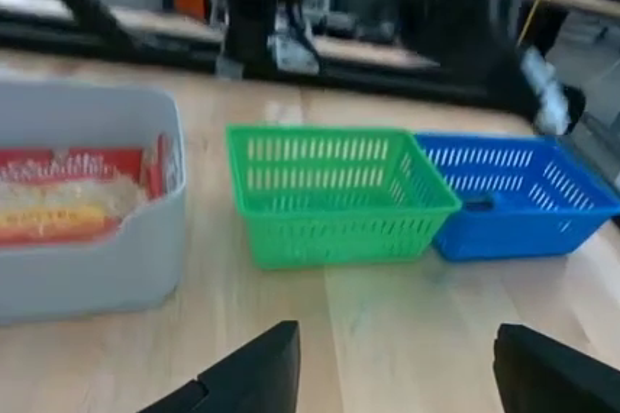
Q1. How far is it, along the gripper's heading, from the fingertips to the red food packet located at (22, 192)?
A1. ~0.17 meters

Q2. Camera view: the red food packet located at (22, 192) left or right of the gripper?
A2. left

